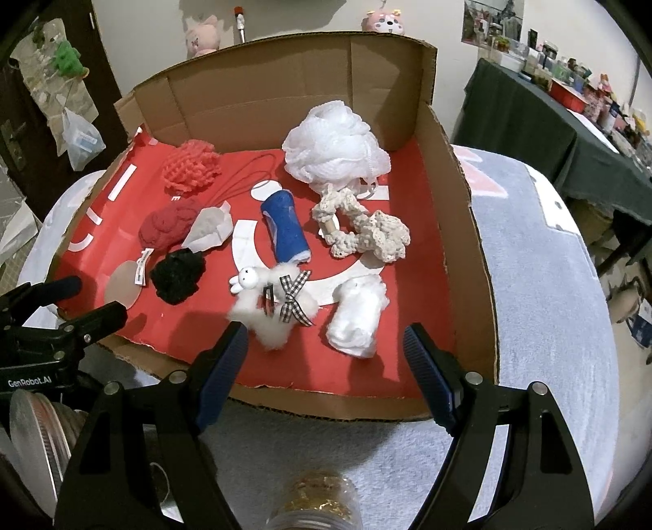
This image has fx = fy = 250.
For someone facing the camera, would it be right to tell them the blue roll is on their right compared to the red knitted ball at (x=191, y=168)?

no

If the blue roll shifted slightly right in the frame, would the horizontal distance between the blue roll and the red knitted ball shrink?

no

